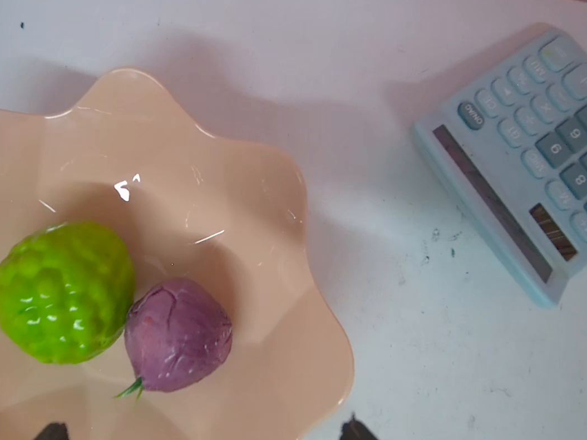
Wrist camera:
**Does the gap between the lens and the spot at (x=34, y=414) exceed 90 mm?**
yes

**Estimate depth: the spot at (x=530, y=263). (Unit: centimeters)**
approximately 24 cm

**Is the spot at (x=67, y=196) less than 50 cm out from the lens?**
yes

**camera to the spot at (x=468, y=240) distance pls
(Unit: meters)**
approximately 0.28 m

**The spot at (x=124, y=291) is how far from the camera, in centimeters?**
approximately 19 cm

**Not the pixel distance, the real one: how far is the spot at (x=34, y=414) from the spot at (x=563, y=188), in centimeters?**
approximately 34 cm

